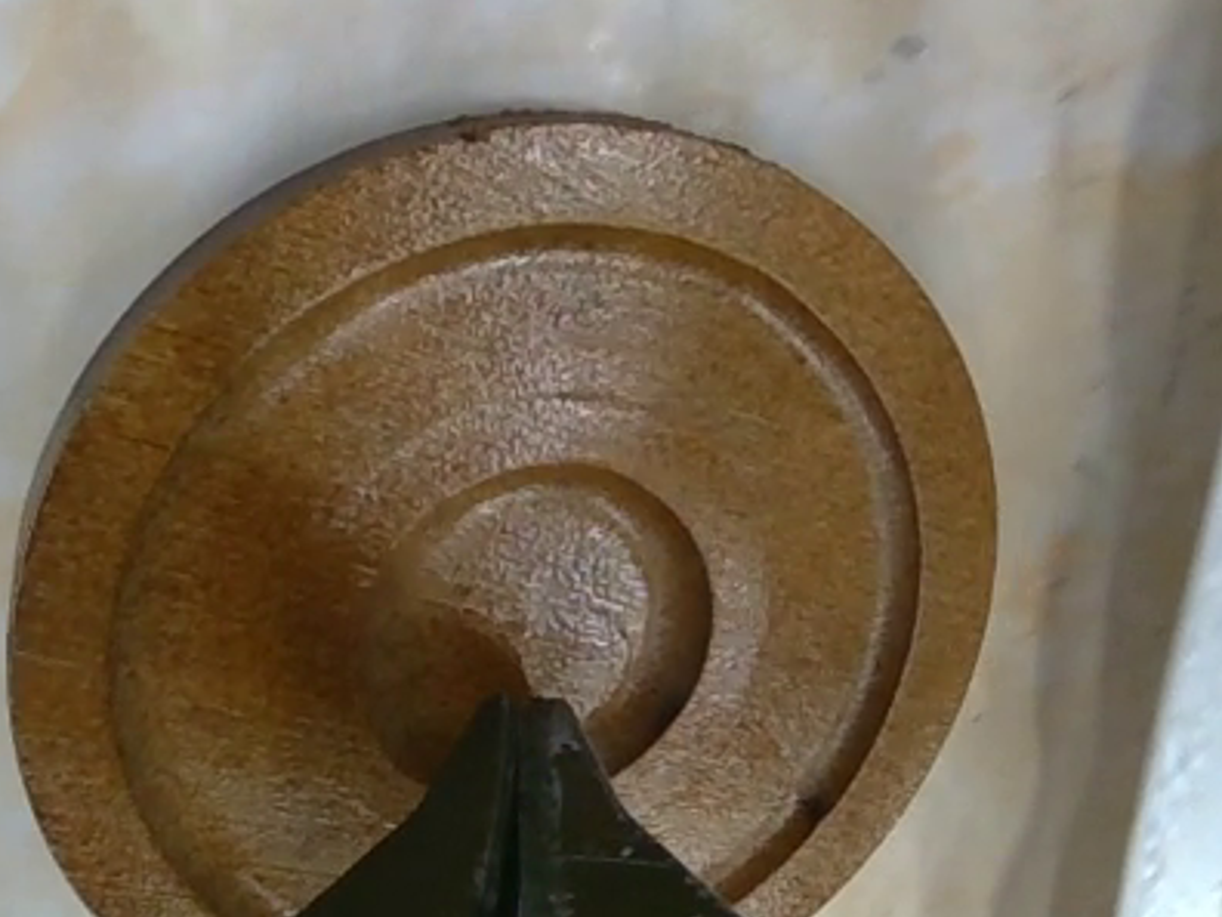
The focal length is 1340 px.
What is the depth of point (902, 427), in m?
0.144
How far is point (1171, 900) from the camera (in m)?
0.195
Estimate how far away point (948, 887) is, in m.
0.191
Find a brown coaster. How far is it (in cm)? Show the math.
Position in the image: (523, 427)
Edges: (22, 541), (994, 515)
Apparent span = sqrt((994 - 22)^2 + (541 - 515)^2) = 972 px
True span ≈ 10.4 cm
Distance from the camera = focal length * true span / apparent span = 1340 * 10.4 / 972 = 14.3 cm
